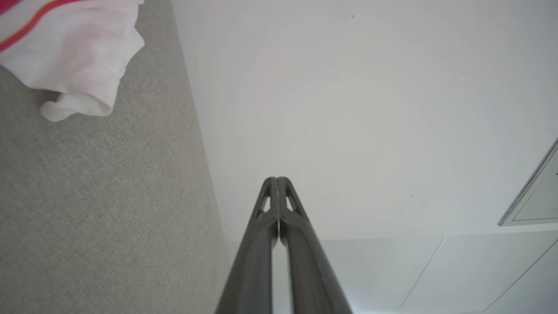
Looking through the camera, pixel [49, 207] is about 13.4 cm away.
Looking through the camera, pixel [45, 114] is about 13.0 cm away.
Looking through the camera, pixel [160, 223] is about 25.0 cm away.
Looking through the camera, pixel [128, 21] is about 17.3 cm away.
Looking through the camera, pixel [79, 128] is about 15.5 cm away.
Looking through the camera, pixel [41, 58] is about 12.8 cm away.
